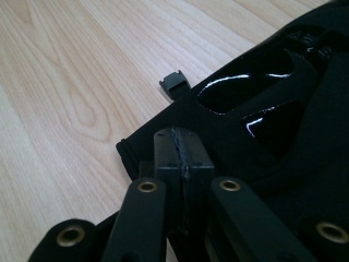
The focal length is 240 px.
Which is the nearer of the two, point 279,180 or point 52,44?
point 279,180

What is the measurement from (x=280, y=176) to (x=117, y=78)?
100mm

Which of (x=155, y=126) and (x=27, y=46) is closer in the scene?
(x=155, y=126)

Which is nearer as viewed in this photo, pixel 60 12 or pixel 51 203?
pixel 51 203

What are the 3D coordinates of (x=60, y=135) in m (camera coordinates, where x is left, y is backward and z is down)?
(0.064, -0.127, 0.003)

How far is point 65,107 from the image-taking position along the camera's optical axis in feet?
0.440

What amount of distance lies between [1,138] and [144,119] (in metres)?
0.086

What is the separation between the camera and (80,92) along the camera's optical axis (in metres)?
0.138

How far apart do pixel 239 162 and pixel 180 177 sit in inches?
1.41

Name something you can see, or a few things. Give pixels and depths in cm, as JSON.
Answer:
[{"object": "black glove", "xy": [303, 135], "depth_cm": 10.1}]

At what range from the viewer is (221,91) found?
0.377ft

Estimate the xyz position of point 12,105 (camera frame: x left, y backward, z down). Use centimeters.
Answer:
(10.0, -13.8, -1.6)

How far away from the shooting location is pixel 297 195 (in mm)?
93

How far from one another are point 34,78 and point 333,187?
0.548 ft

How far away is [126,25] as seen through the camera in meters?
0.156

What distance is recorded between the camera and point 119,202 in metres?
0.111

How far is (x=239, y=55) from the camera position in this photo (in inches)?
5.32

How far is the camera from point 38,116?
13.3 centimetres
